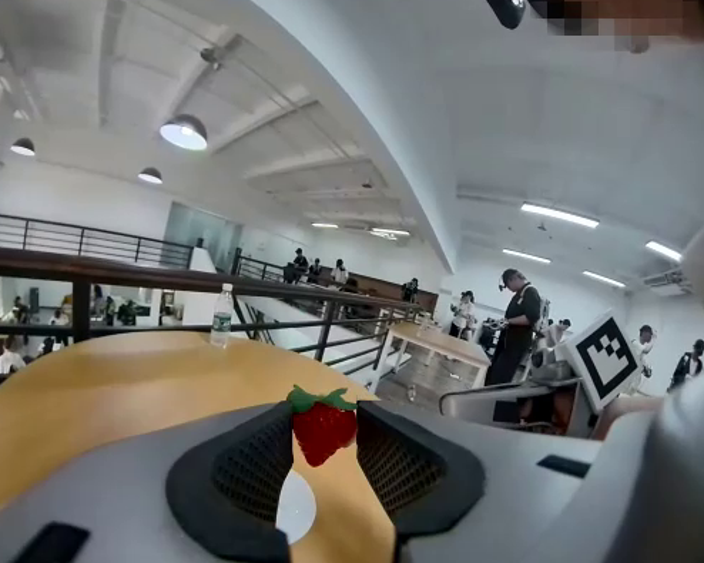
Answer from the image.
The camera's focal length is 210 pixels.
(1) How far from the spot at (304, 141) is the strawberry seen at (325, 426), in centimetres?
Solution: It comes to 511.4 cm.
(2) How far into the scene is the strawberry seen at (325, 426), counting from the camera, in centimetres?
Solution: The depth is 10.1 cm.
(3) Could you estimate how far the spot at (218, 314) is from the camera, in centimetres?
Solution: 63.6 cm.
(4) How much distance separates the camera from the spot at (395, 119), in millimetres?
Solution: The spot at (395, 119) sits about 1564 mm away.
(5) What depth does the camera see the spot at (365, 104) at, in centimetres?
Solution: It's about 119.9 cm away.
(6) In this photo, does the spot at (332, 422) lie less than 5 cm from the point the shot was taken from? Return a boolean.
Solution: false
